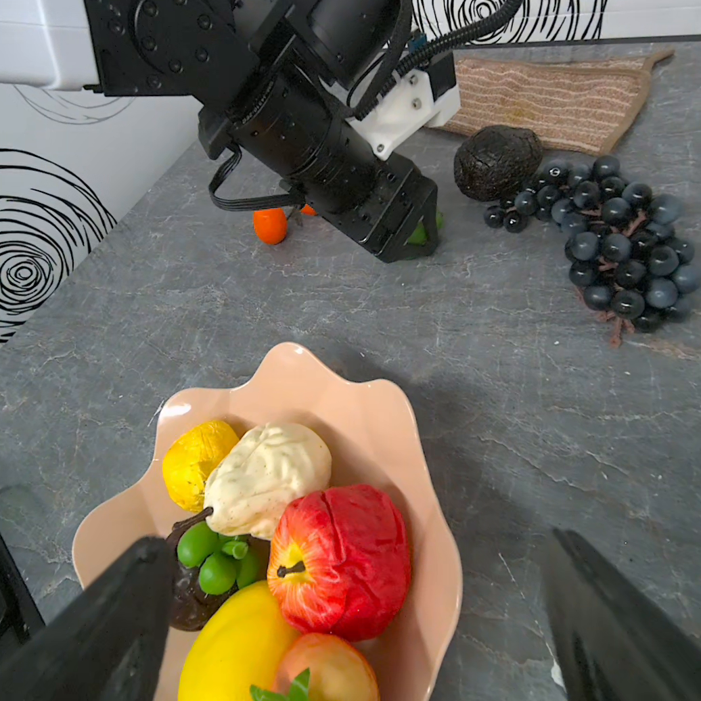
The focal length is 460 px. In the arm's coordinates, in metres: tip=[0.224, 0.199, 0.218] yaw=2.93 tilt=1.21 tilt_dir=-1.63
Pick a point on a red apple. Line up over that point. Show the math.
Red apple: at (337, 560)
Spot straight below the gripper: (495, 648)
Error right in the image ≈ -0.056 m
Error up in the image ≈ 0.028 m
Image right, in the arm's axes = (cos(yaw), sin(yaw)) = (cos(2.93), sin(2.93)) = (-0.978, 0.210)
Image up, in the arm's axes = (-sin(yaw), cos(yaw)) = (-0.210, -0.978)
Move = error right * image right + error up * image up = -0.056 * (-0.978, 0.210) + 0.028 * (-0.210, -0.978) = (0.049, -0.039) m
Goal = tip + move = (0.224, 0.199) + (0.049, -0.039) = (0.273, 0.160) m
Length of the move = sqrt(0.049^2 + (-0.039)^2) = 0.063 m
Lined up before moving (within 0.02 m)? 0.063 >= 0.02, so no
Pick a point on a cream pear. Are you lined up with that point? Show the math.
Cream pear: at (269, 476)
Spot straight below the gripper: (495, 648)
Error right in the image ≈ -0.101 m
Error up in the image ≈ 0.073 m
Image right, in the arm's axes = (cos(yaw), sin(yaw)) = (cos(2.93), sin(2.93)) = (-0.978, 0.210)
Image up, in the arm's axes = (-sin(yaw), cos(yaw)) = (-0.210, -0.978)
Move = error right * image right + error up * image up = -0.101 * (-0.978, 0.210) + 0.073 * (-0.210, -0.978) = (0.083, -0.093) m
Goal = tip + move = (0.224, 0.199) + (0.083, -0.093) = (0.307, 0.106) m
Length of the move = sqrt(0.083^2 + (-0.093)^2) = 0.125 m
Lined up (within 0.02 m)? 0.125 >= 0.02, so no
